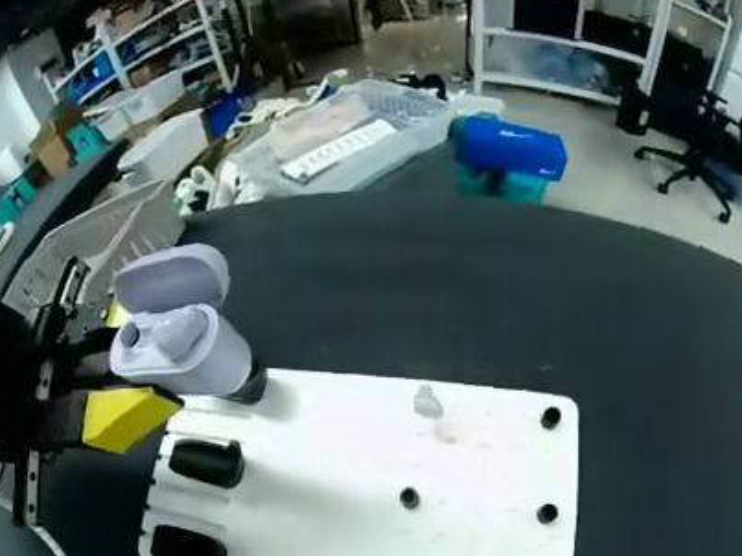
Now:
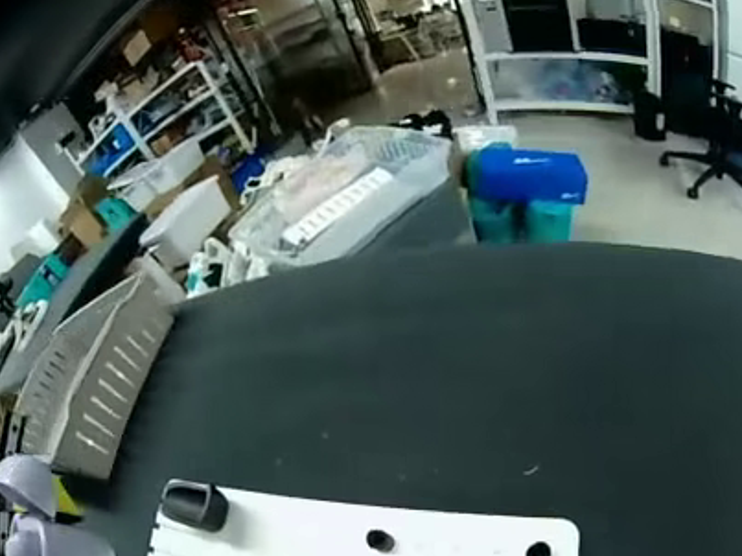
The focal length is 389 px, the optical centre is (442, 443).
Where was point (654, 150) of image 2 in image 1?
[632, 142]
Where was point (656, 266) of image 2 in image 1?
[636, 238]
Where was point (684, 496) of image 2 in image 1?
[652, 399]
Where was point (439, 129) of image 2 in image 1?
[435, 92]
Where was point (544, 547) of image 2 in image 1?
[556, 412]
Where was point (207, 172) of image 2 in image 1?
[185, 106]
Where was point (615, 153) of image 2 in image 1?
[593, 139]
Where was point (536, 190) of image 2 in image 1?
[516, 162]
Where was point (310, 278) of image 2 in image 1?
[337, 203]
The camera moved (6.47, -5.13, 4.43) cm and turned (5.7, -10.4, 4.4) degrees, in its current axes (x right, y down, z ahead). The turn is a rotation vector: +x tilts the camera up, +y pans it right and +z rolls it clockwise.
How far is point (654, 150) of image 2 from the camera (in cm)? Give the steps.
In image 1: (632, 142)
Lens distortion: too large to triangulate
Depth ≈ 162.6 cm
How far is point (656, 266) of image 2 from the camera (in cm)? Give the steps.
In image 1: (636, 238)
Lens distortion: too large to triangulate
Depth ≈ 25.3 cm
